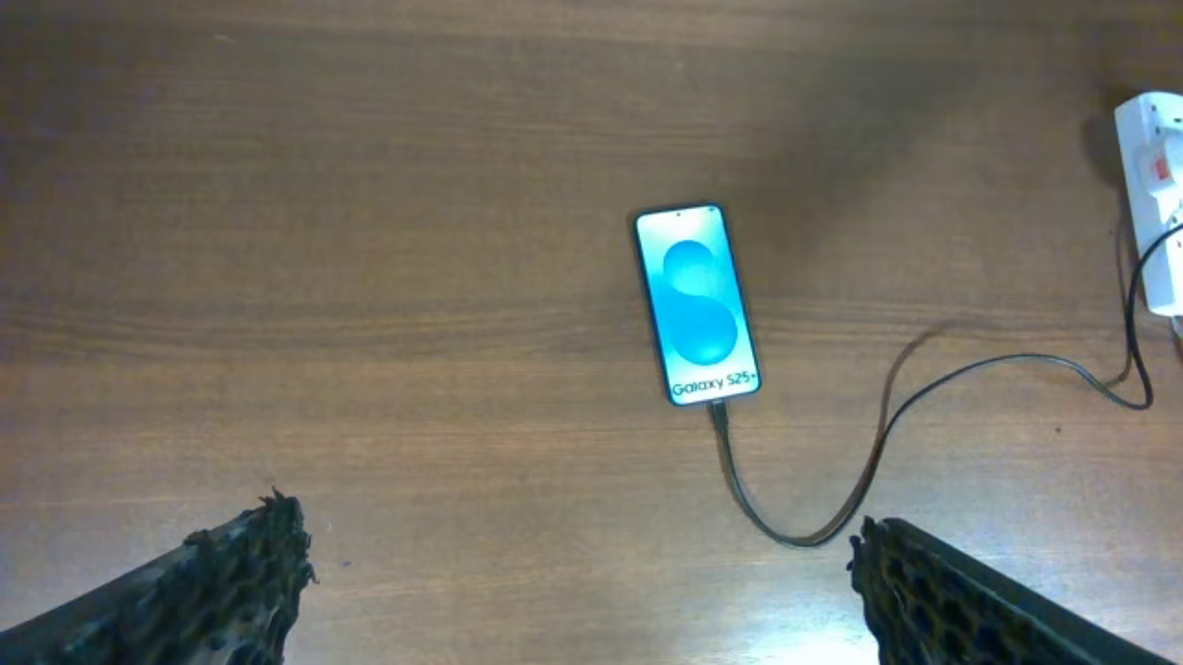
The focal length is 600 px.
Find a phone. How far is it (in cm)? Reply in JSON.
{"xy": [684, 242], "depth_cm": 49.2}
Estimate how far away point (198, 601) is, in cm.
7.1
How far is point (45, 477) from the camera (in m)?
0.413
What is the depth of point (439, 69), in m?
0.501
